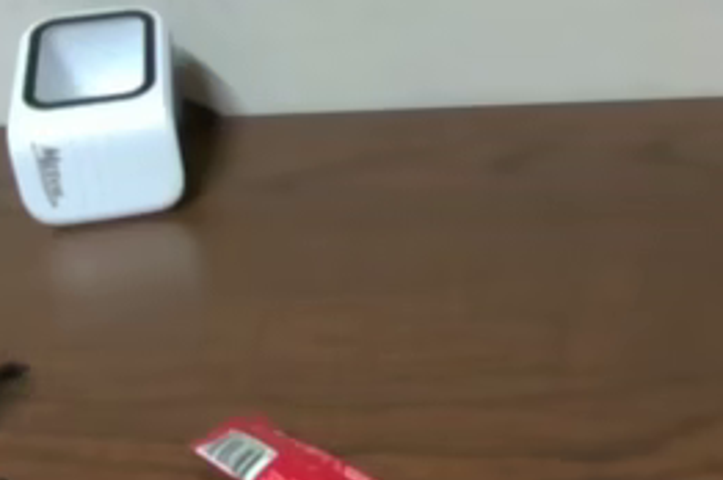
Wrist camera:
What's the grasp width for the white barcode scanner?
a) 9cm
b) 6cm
a)
